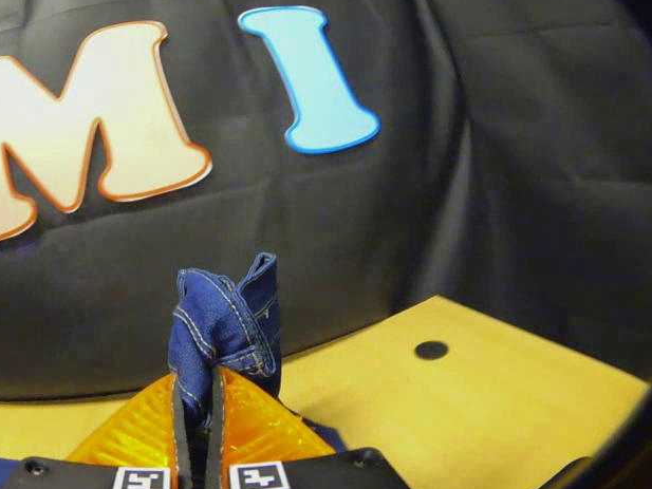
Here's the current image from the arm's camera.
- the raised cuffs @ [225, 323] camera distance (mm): 137
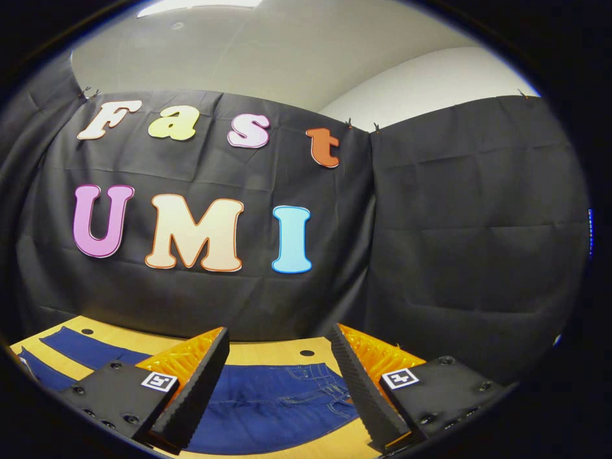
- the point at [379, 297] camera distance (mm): 893
